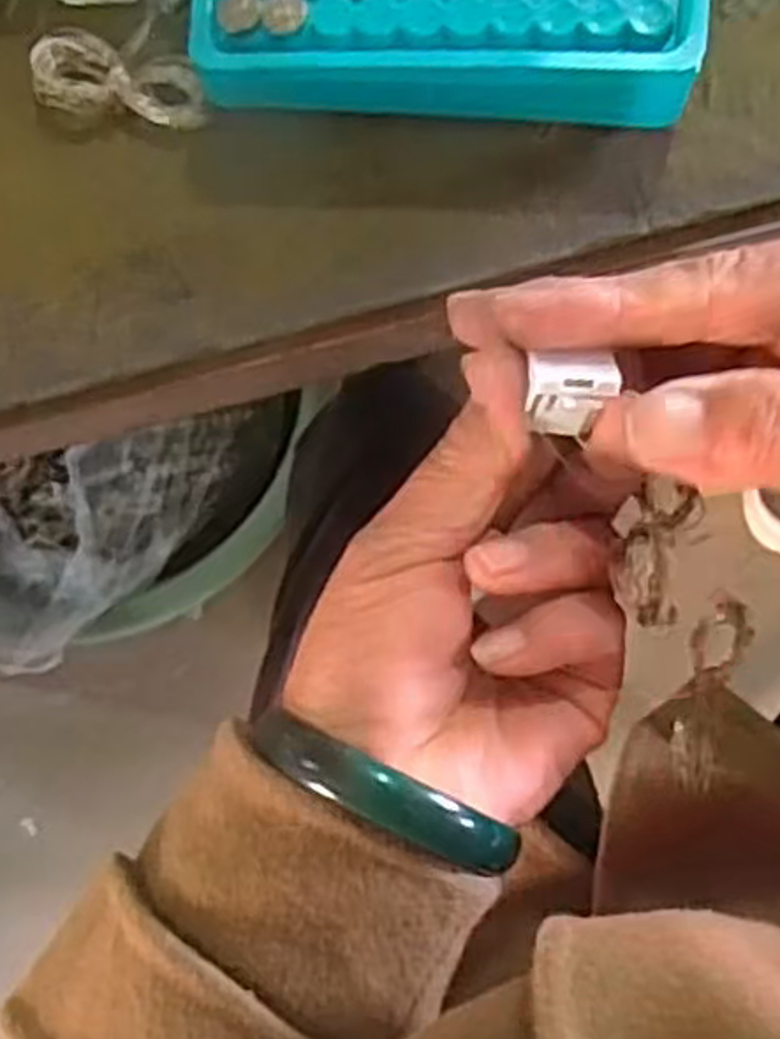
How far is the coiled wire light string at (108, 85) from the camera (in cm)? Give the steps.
Edge pixels: (29, 61), (207, 113)
Physical size ≈ 5.2 cm
Size in the image = √((207 − 29)² + (113 − 61)²) = 185 px
Focal length ≈ 1110 px
Depth = focal length × physical size ÷ size in the image = 1110 × 5.2 ÷ 185 = 31.2 cm
